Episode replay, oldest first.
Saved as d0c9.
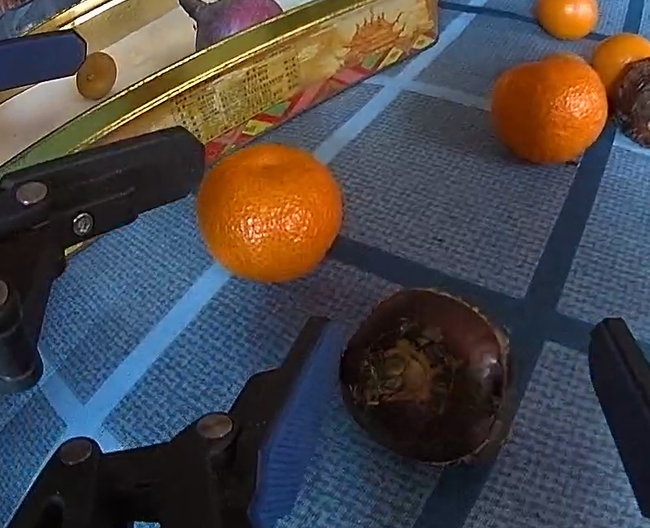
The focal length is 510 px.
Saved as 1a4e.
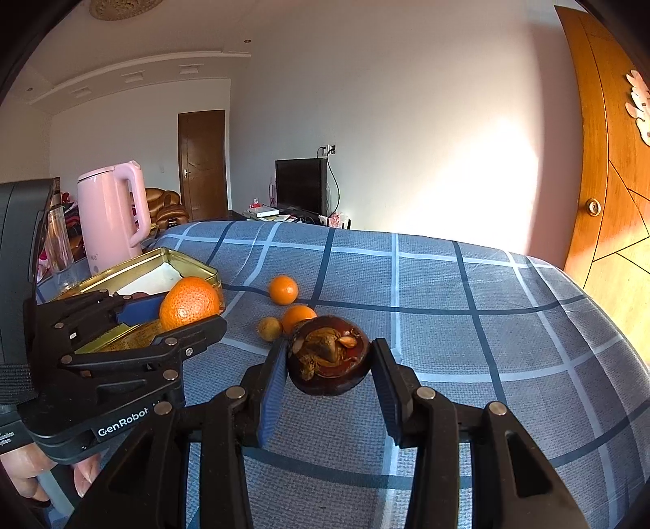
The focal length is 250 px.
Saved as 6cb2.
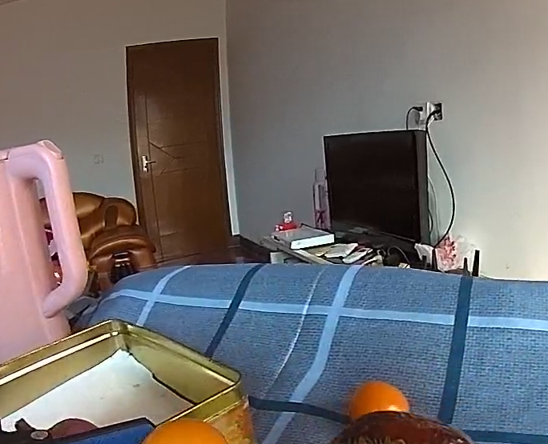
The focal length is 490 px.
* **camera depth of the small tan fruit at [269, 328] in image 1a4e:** 24 cm
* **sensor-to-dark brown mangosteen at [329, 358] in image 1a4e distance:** 10 cm
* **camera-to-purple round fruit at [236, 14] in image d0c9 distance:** 22 cm
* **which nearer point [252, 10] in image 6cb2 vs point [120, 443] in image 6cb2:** point [120, 443] in image 6cb2
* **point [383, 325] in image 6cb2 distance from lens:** 37 cm
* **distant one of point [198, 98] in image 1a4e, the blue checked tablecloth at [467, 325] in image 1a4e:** point [198, 98] in image 1a4e
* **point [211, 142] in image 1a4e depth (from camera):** 354 cm
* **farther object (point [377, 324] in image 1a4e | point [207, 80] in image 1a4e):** point [207, 80] in image 1a4e
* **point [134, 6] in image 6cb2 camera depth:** 421 cm
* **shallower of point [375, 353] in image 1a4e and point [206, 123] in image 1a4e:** point [375, 353] in image 1a4e
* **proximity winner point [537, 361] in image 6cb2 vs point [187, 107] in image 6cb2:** point [537, 361] in image 6cb2
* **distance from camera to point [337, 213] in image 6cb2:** 240 cm
